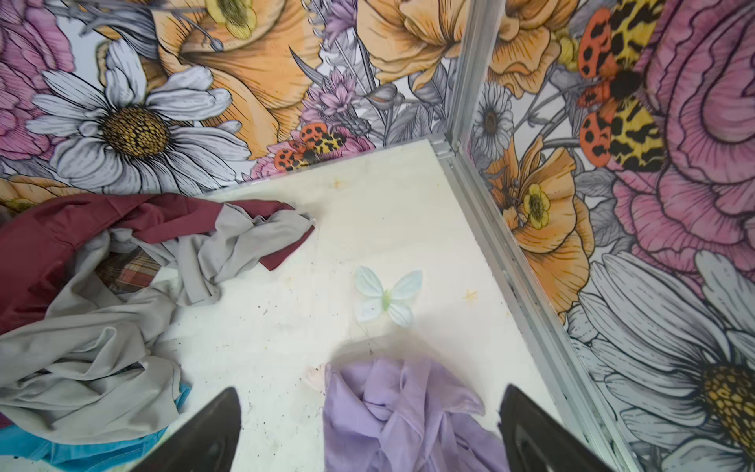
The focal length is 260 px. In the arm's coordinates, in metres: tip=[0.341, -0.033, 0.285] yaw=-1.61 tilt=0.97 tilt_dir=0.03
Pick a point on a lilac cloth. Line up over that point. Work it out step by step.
Lilac cloth: pixel (399, 423)
Spot straight below the gripper: (387, 404)
Error right in the picture ≈ 0.012 m
Error up in the picture ≈ -0.015 m
Picture right, in the arm's axes = (cos(yaw), sin(yaw)) = (cos(-1.61), sin(-1.61)) = (-0.039, -0.999)
Picture up, in the arm's axes = (-sin(yaw), cos(yaw)) = (0.999, -0.039)
Move = error right · picture right + error up · picture up = 0.012 · (-0.039, -0.999) + (-0.015) · (0.999, -0.039) = (-0.015, -0.011) m
Goal = tip + move = (0.341, -0.033) + (-0.015, -0.011) = (0.326, -0.044) m
Length of the move = √((-0.015)² + (-0.011)²) = 0.019 m
Lined up already (within 0.02 m)? 0.019 < 0.02, so yes
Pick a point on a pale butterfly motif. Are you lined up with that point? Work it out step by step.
Pale butterfly motif: pixel (386, 300)
Spot straight below the gripper: (387, 404)
Error right in the picture ≈ 0.001 m
Error up in the picture ≈ 0.128 m
Picture right, in the arm's axes = (cos(yaw), sin(yaw)) = (cos(-1.61), sin(-1.61)) = (-0.039, -0.999)
Picture up, in the arm's axes = (-sin(yaw), cos(yaw)) = (0.999, -0.039)
Move = error right · picture right + error up · picture up = 0.001 · (-0.039, -0.999) + 0.128 · (0.999, -0.039) = (0.128, -0.006) m
Goal = tip + move = (0.341, -0.033) + (0.128, -0.006) = (0.469, -0.039) m
Length of the move = √(0.128² + (-0.006)²) = 0.128 m
Lined up (within 0.02 m)? 0.128 ≥ 0.02, so no
